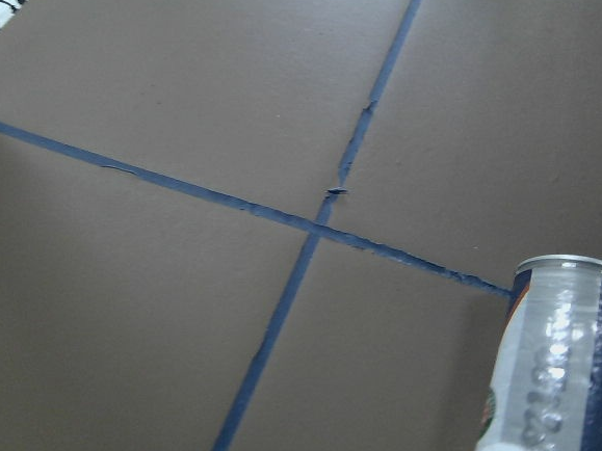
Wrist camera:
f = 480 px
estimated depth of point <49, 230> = 39.7 centimeters.
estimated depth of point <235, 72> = 45.9 centimeters.
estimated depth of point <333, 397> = 32.3 centimeters.
